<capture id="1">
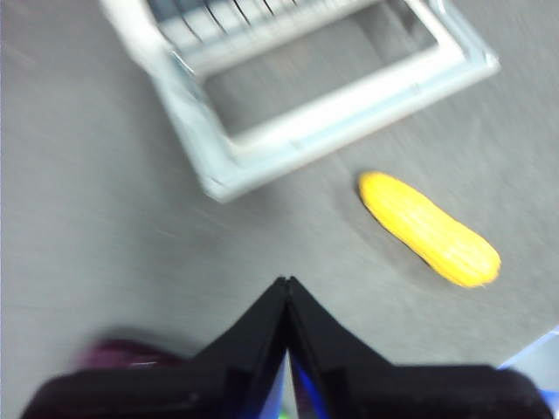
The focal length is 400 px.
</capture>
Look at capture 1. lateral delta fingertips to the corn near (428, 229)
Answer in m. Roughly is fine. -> Right by 0.12 metres
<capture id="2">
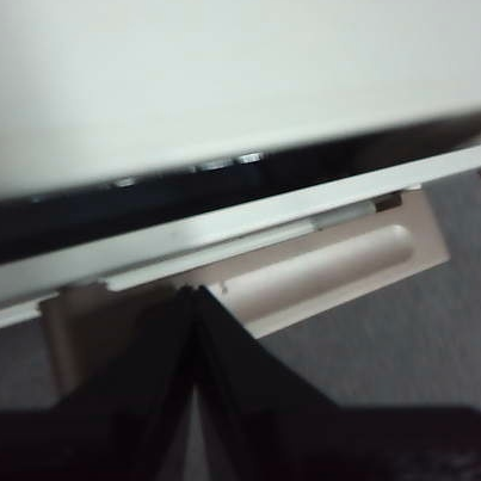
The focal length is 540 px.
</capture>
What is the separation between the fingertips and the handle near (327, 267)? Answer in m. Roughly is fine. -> 0.04 metres
